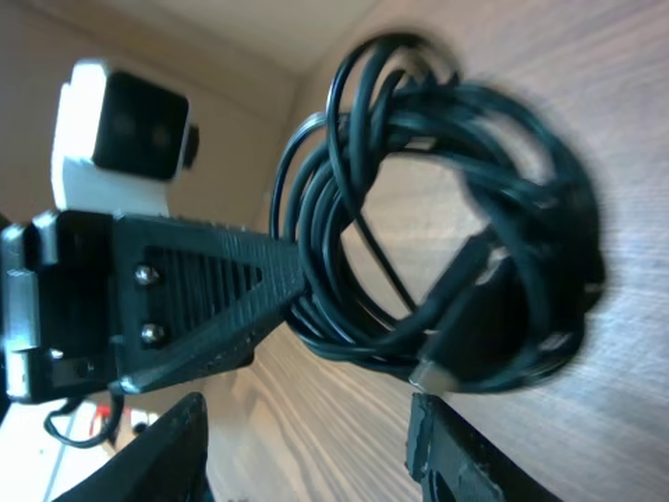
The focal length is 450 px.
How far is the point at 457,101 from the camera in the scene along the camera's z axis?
0.12 m

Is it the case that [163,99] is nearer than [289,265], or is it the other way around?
[289,265]

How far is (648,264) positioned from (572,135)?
10.3 centimetres

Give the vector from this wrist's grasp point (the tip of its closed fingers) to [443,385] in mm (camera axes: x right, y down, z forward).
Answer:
(31, -2, 15)

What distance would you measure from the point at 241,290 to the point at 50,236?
0.224 ft

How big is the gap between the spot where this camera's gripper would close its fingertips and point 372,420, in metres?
0.31

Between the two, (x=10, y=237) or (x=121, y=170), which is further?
(x=121, y=170)

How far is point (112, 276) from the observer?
16.1 cm

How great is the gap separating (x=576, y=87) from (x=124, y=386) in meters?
0.32

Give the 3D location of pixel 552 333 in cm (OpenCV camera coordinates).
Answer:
(5.4, 2.1, 11.5)

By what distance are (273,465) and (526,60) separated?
490 millimetres

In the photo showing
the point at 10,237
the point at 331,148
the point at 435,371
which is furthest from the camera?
the point at 10,237

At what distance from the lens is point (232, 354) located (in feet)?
0.53

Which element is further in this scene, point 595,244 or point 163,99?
point 163,99

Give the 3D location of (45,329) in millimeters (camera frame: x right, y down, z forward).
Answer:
(-99, 27, 149)

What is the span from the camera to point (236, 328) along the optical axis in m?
0.14

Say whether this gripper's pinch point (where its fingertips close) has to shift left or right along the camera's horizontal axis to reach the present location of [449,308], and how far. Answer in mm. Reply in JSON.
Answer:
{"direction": "right", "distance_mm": 33}

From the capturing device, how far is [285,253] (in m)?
0.14

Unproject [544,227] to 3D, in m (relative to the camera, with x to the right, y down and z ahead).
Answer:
(0.051, -0.006, 0.112)

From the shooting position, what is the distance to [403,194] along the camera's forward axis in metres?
0.45

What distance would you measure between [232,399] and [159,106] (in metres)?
0.65

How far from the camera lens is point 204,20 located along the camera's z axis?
85.7 cm

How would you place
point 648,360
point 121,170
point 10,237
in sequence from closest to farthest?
1. point 10,237
2. point 121,170
3. point 648,360

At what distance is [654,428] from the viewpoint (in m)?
0.20

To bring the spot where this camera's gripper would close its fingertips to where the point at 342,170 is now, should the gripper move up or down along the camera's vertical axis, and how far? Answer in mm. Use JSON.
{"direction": "up", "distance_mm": 57}

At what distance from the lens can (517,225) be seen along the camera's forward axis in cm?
11.2

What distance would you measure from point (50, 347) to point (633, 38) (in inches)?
13.46
